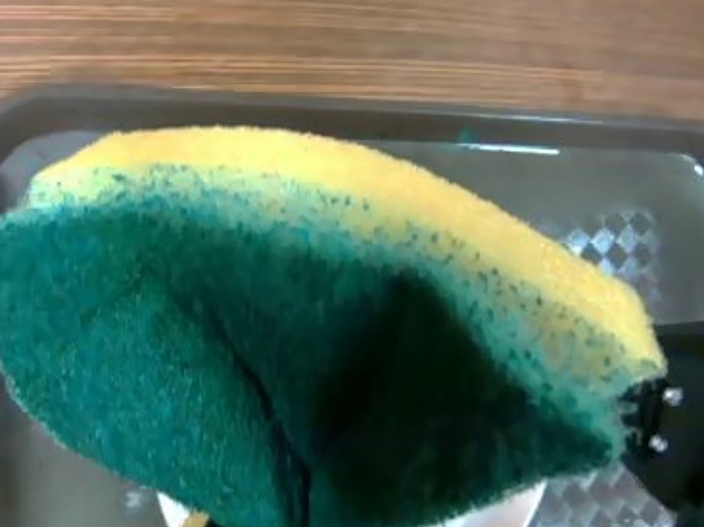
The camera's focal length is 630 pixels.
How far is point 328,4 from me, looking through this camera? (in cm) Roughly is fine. 29
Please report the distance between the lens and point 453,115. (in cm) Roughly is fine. 30
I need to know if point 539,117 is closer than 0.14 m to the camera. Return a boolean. false
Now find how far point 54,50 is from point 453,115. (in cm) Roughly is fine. 17
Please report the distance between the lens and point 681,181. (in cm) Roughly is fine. 36
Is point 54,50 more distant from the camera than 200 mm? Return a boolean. true
